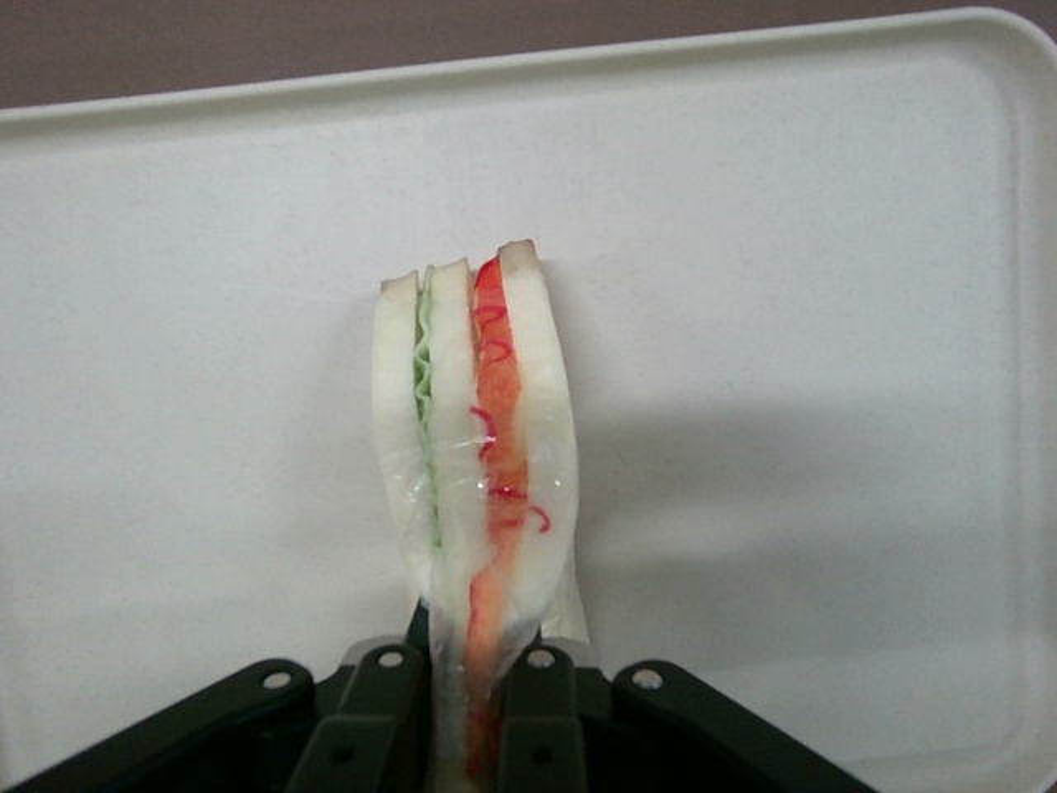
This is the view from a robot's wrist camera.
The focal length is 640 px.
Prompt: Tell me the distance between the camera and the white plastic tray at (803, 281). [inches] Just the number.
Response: 8

